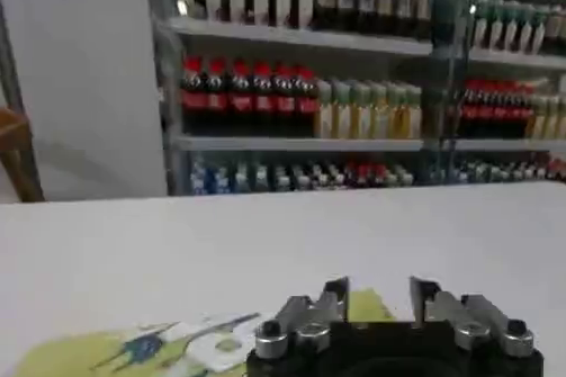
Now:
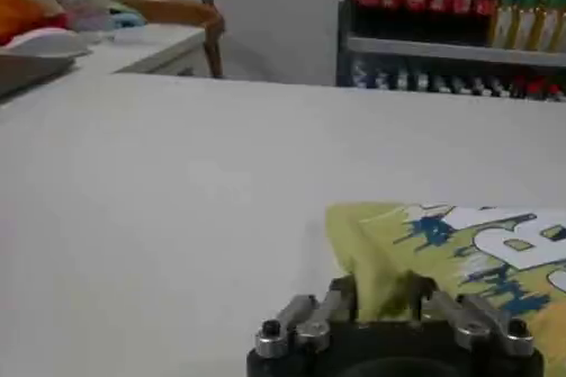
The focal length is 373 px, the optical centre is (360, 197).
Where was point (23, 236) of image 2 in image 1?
out of view
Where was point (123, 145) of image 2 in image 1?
out of view
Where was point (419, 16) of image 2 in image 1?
[248, 115]
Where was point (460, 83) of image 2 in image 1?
[299, 170]
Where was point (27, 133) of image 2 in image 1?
out of view
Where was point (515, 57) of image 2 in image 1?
[342, 145]
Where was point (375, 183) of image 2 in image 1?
[115, 307]
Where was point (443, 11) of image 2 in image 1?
[270, 110]
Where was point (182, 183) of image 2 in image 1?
out of view
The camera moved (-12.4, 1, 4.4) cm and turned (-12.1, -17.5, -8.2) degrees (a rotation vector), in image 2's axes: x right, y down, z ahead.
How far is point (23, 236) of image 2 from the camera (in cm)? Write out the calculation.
Same point in image 1: out of view, so can't triangulate
Estimated depth ~ 24.9 cm
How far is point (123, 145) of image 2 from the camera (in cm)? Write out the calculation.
Same point in image 1: out of view, so can't triangulate
Estimated depth ~ 36.4 cm
